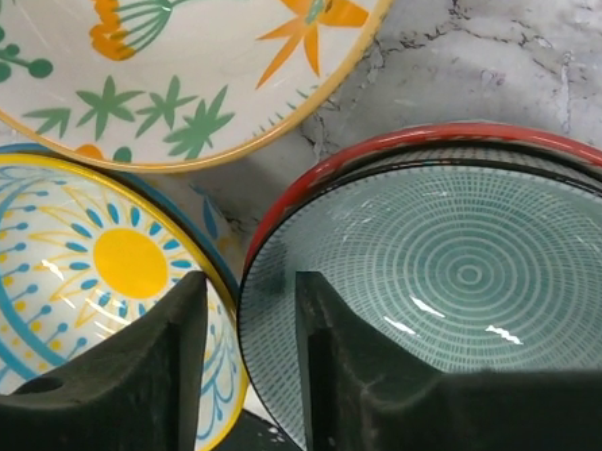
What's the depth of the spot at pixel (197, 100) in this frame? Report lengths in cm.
13.0cm.
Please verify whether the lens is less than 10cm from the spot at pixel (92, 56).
No.
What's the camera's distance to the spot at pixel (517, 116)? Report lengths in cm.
16.3cm.
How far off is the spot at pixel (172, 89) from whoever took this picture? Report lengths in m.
0.135m.
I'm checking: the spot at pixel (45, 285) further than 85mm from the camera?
Yes.
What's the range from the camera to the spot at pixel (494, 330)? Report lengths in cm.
17.0cm.
